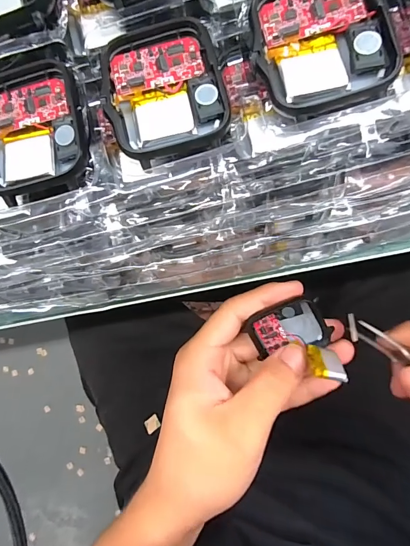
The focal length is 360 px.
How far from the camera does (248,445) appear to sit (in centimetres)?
20.2

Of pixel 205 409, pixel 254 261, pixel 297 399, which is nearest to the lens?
pixel 254 261

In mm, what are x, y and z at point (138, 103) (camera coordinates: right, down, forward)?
(-22, -57, 112)

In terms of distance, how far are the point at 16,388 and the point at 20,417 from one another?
0.265ft

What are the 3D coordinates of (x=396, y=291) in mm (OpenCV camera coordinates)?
(248, 20, 507)

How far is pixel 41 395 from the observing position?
0.954 meters

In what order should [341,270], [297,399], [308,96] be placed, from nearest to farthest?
[308,96], [297,399], [341,270]

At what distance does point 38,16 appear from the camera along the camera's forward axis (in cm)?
10.7

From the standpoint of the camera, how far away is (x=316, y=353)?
219mm

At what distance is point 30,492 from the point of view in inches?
37.38

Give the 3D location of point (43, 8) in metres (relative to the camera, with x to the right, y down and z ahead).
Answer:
(-0.055, -0.090, 0.109)

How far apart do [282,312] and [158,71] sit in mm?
156

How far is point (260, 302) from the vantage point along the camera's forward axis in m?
0.227

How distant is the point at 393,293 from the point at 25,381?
87.9 centimetres

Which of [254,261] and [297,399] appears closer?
[254,261]

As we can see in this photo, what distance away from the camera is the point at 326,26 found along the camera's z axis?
107 mm

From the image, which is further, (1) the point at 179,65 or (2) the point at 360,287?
(2) the point at 360,287

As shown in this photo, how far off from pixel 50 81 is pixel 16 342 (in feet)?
3.149

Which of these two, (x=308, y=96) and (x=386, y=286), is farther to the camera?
(x=386, y=286)

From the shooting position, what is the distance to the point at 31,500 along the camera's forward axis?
94.8 centimetres

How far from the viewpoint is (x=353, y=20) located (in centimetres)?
10.7

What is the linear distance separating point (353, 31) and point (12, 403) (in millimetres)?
1079

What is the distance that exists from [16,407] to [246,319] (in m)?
0.942
